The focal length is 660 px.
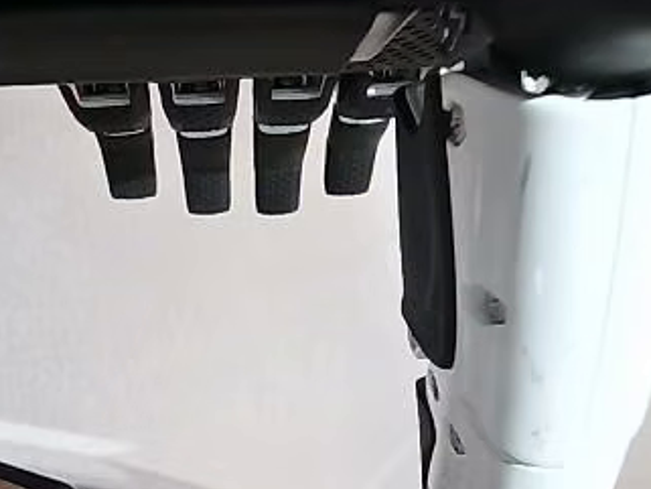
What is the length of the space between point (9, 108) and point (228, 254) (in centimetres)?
39.5

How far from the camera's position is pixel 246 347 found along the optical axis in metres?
0.995

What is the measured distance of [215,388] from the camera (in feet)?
3.031

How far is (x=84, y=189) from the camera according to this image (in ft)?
2.641

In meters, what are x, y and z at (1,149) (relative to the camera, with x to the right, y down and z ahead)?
(-0.378, -0.111, 0.715)

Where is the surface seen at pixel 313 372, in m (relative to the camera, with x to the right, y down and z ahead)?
(-0.026, 0.223, 1.133)

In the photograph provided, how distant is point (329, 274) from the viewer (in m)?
1.228

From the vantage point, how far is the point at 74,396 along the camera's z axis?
2.371 feet

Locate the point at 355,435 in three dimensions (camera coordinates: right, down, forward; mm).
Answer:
(50, 348, 1197)

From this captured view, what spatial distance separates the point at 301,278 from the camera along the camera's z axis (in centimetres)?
115.0

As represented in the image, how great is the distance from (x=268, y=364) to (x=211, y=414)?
15.3 cm

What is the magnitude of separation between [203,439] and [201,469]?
40 millimetres

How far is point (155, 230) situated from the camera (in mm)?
897

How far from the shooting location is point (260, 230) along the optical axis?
108.5 cm

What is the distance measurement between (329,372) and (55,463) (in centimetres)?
57.6

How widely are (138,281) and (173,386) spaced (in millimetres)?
150

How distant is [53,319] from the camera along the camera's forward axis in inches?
28.45

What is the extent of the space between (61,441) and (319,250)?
24.82 inches
